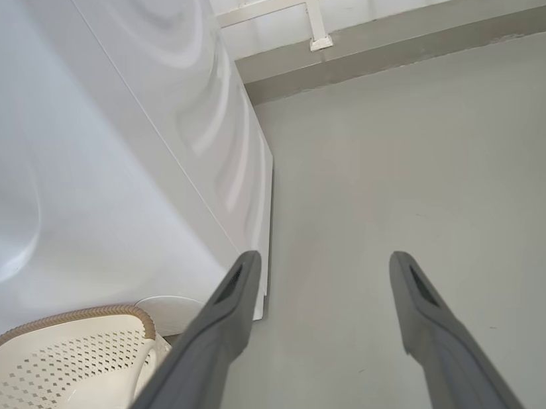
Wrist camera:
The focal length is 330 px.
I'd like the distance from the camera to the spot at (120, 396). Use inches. 18.7 inches
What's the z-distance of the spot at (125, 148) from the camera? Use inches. 10.5 inches
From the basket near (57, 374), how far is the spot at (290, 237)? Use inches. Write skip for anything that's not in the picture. 15.6 inches
